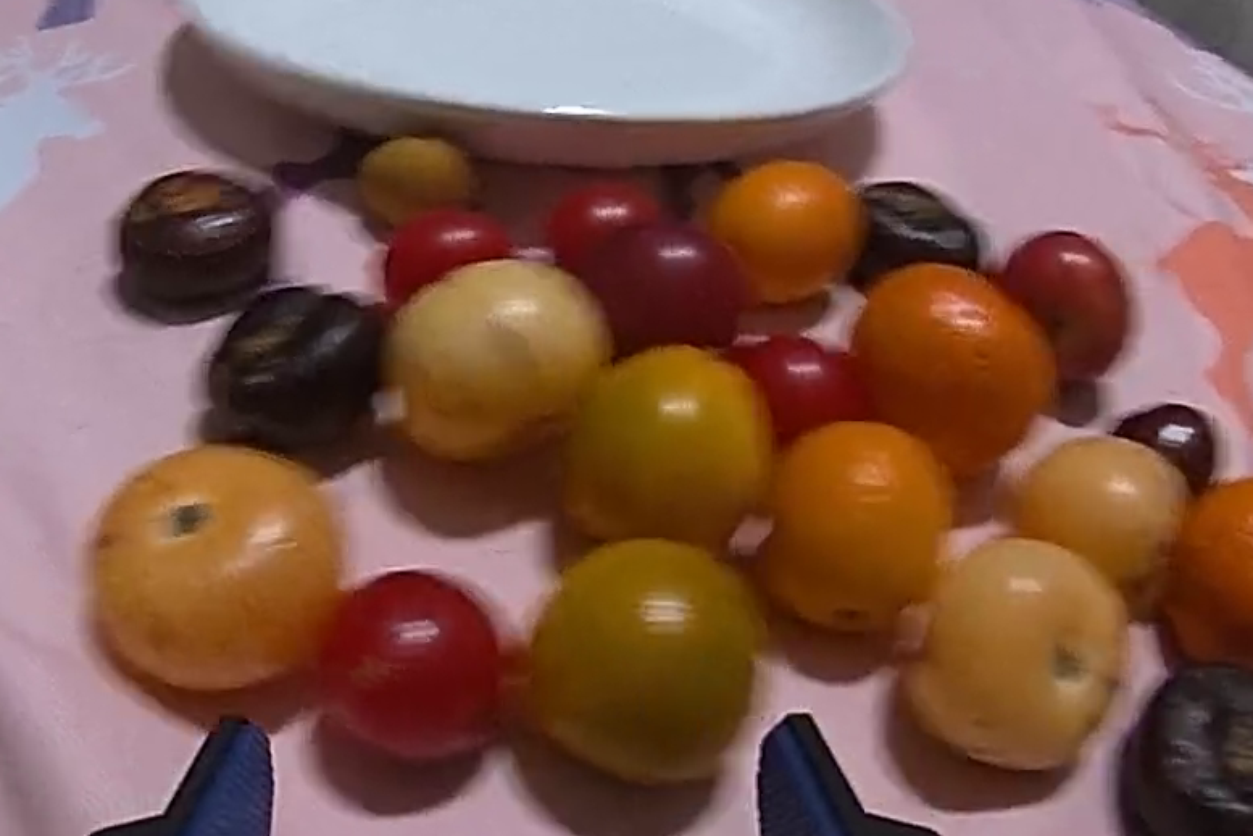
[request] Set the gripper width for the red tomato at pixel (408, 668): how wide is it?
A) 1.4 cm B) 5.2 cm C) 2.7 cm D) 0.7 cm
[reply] C
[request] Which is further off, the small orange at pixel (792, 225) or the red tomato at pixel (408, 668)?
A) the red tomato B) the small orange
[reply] B
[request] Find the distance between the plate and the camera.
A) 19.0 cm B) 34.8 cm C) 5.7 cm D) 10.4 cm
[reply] B
